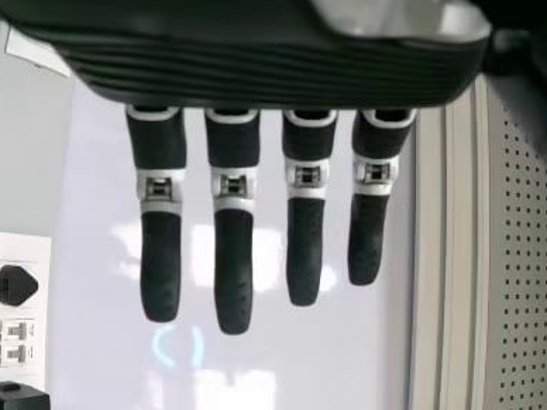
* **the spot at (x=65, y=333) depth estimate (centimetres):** 56.9
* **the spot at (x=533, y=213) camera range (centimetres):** 79.7
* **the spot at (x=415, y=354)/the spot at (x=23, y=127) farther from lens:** spot at (x=415, y=354)
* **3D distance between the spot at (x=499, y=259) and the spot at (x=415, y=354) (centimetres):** 19.7
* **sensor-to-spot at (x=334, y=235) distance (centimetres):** 71.2
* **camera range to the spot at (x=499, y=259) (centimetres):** 76.3
